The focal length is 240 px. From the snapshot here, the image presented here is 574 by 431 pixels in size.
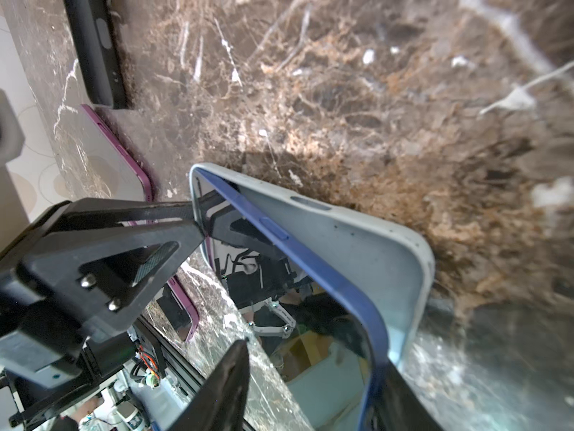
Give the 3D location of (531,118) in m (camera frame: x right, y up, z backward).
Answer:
(0.066, 0.024, -0.060)

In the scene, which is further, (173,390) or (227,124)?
(173,390)

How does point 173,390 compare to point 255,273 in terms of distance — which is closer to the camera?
point 255,273

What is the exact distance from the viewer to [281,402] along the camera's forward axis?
0.19 meters

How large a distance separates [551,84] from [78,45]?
341 mm

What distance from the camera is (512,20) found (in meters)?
0.06

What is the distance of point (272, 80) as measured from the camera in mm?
113

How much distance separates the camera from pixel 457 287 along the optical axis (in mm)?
83

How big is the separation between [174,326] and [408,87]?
1.044ft

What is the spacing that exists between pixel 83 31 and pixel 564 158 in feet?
1.15

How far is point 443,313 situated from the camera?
3.50 inches

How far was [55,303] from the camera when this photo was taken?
0.14 meters

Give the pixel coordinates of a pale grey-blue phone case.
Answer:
(370, 246)

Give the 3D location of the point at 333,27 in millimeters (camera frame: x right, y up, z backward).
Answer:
(17, 65, -88)

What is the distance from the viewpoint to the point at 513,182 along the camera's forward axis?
0.07 m

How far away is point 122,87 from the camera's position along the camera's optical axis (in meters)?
0.22

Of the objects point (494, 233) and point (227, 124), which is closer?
point (494, 233)

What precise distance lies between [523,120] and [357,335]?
3.50 inches
